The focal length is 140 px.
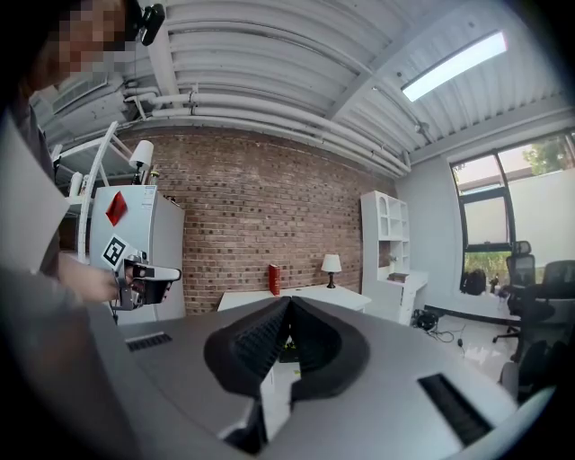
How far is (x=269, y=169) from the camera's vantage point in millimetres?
1426

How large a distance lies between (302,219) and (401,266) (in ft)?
5.721

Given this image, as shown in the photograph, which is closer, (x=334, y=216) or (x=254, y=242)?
(x=254, y=242)

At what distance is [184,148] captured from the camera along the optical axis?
110.9 cm

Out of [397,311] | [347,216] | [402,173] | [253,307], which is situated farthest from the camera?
[402,173]

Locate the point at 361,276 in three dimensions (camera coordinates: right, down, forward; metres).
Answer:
(1.042, 0.671, 1.797)

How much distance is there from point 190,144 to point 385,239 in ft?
8.620

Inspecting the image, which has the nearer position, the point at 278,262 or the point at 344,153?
the point at 278,262

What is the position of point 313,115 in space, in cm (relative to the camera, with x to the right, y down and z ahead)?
(23.9, -121.0, 116.3)

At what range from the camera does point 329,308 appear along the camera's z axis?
8.9cm

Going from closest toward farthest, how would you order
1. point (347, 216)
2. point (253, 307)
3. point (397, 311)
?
point (253, 307), point (397, 311), point (347, 216)

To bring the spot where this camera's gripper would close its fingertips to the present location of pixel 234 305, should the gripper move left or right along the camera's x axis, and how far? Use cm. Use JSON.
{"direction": "left", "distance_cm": 42.5}

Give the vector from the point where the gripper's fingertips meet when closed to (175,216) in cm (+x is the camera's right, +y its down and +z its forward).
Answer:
(-86.9, -15.6, 74.5)

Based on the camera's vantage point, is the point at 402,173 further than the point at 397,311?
Yes

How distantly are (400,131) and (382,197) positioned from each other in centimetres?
119.6

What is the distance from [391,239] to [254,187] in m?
1.887

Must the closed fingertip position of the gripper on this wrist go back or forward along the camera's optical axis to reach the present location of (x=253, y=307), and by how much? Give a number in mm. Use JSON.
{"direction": "back", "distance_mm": 21}

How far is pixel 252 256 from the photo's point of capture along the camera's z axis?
1.295m

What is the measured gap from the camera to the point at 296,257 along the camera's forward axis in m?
1.460

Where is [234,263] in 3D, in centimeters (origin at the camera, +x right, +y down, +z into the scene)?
(-54.1, 32.0, 122.7)

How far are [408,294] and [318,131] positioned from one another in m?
2.177

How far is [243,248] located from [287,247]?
0.447 meters

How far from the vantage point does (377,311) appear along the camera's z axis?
55.22 inches

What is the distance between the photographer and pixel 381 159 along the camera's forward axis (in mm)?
1762

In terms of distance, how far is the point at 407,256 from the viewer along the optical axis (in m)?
1.826

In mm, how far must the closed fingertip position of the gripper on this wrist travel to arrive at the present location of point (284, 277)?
1365

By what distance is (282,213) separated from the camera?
1444 millimetres
